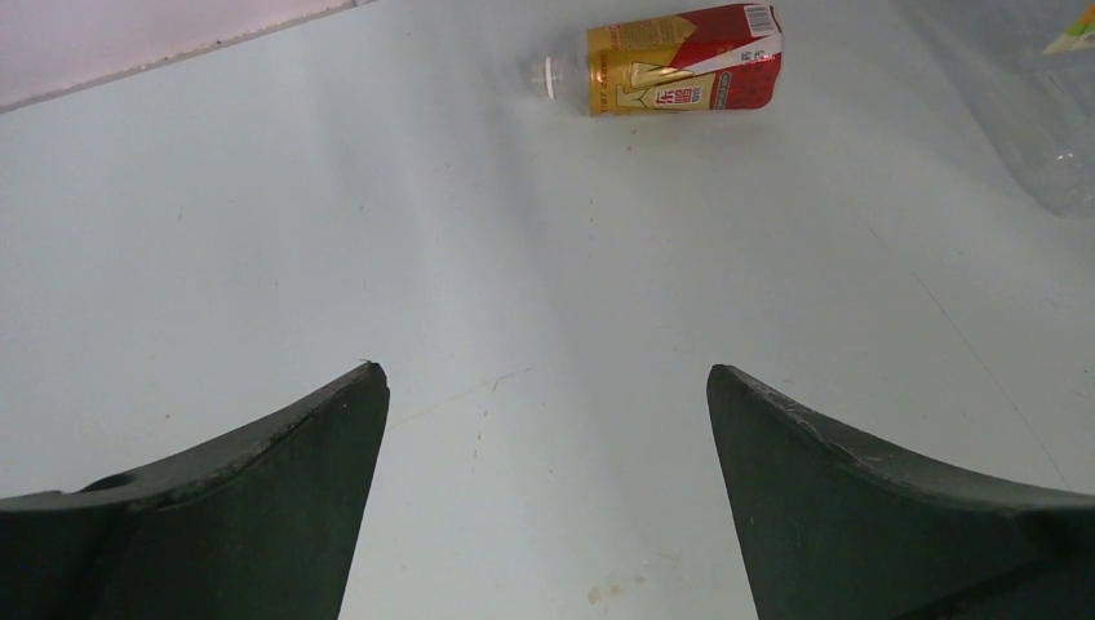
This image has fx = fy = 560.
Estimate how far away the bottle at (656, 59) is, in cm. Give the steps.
Actual size ≈ 18.3 cm
Edge pixels: (529, 66), (782, 54)
Apparent size = √((782 - 529)² + (66 - 54)²) = 253 px
Distance from the camera = focal length × actual size / apparent size = 560 × 18.3 / 253 = 40.5 cm
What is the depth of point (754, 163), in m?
0.425
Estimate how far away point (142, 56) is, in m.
0.516
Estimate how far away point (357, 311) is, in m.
0.401
